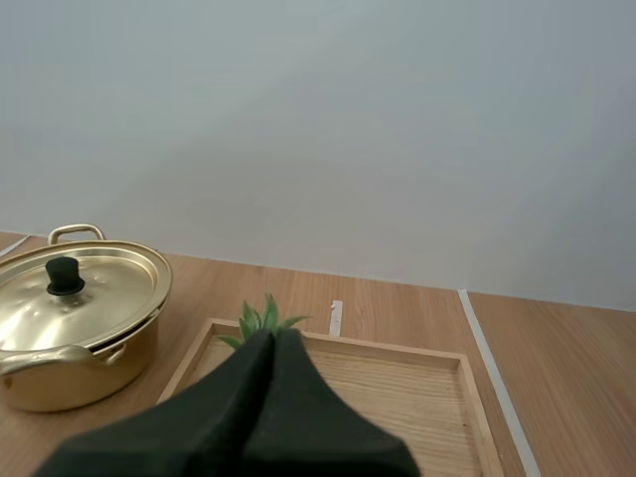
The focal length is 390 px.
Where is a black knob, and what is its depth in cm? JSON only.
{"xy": [63, 268], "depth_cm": 31.4}
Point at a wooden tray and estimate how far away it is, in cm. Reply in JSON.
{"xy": [418, 393], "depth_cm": 34.7}
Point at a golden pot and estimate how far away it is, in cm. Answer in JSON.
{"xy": [82, 302], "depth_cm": 31.7}
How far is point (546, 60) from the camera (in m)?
0.382
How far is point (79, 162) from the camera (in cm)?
49.0
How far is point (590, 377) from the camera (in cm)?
39.2
